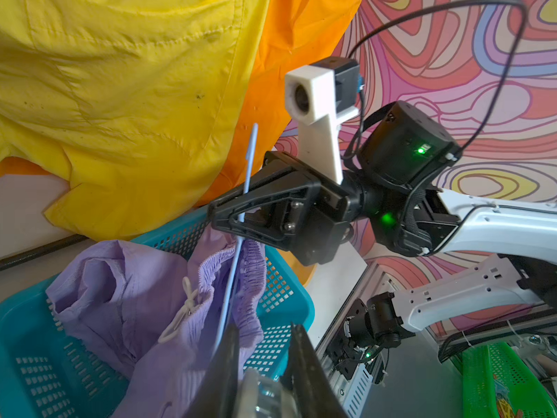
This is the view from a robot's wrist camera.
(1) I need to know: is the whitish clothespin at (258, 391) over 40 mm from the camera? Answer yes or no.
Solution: yes
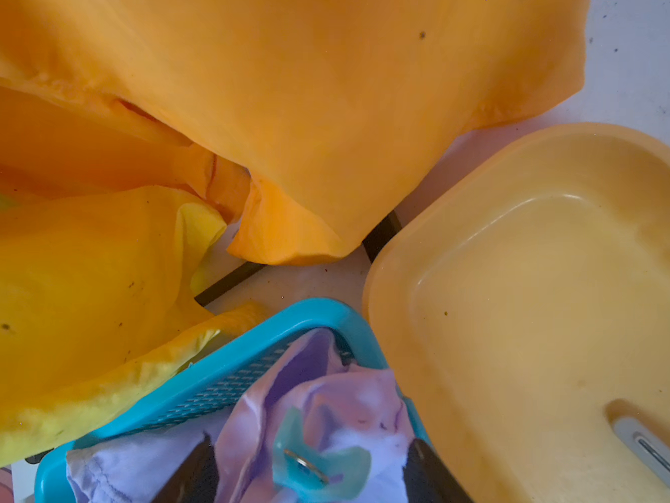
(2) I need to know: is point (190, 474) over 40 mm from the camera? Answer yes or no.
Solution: yes
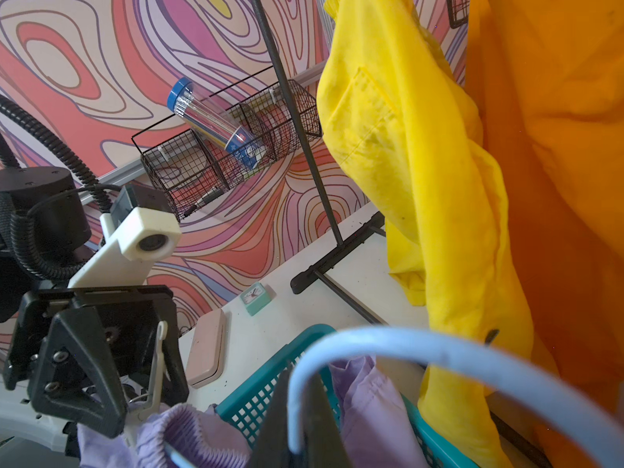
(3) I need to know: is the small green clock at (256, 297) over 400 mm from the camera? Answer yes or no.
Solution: yes
